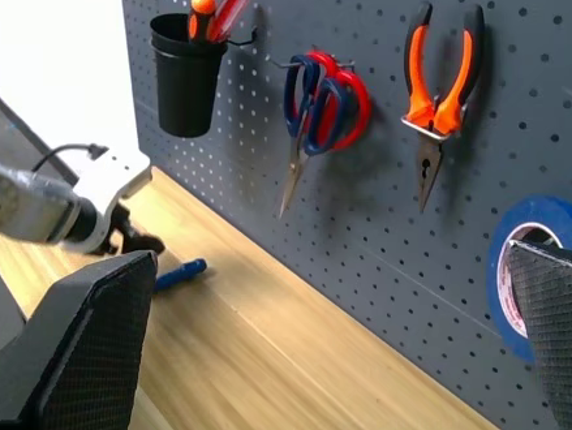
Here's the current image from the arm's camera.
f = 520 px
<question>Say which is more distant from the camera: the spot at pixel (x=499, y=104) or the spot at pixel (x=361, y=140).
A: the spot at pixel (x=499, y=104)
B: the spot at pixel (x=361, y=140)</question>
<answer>B</answer>
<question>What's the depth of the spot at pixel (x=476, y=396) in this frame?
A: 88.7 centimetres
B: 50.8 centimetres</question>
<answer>B</answer>
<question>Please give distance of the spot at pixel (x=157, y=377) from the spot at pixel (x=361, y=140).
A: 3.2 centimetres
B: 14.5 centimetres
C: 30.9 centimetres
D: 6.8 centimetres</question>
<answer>C</answer>
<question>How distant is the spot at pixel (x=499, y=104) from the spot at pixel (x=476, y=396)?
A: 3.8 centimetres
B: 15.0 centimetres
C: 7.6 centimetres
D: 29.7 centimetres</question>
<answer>D</answer>
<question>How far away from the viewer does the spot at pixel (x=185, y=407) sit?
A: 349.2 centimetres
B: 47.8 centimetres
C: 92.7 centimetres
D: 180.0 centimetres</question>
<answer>B</answer>
